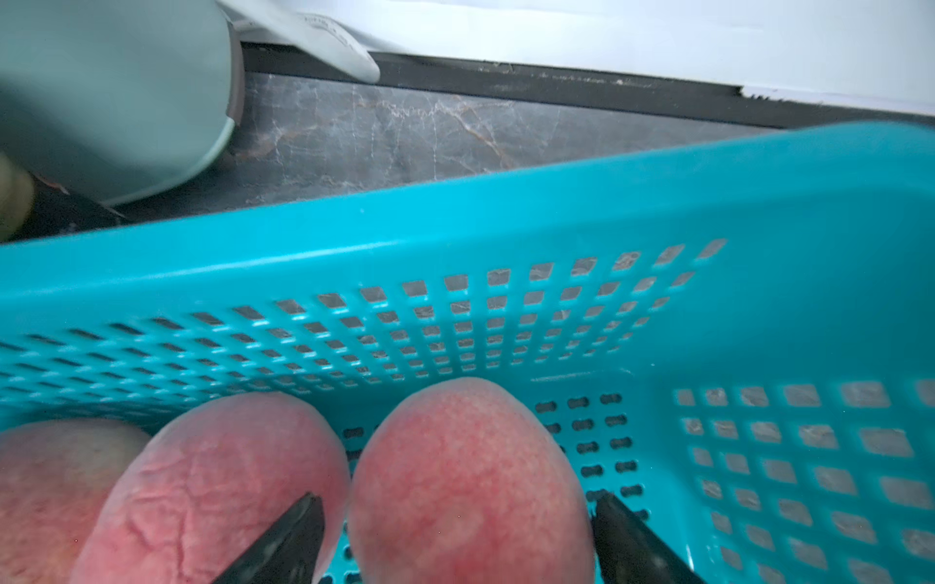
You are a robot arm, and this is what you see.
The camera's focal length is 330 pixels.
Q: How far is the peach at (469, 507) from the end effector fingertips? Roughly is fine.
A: 2 centimetres.
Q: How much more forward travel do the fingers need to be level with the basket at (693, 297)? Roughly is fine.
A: 3 centimetres.
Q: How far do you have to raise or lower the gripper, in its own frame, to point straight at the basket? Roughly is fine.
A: Up: 4 centimetres.
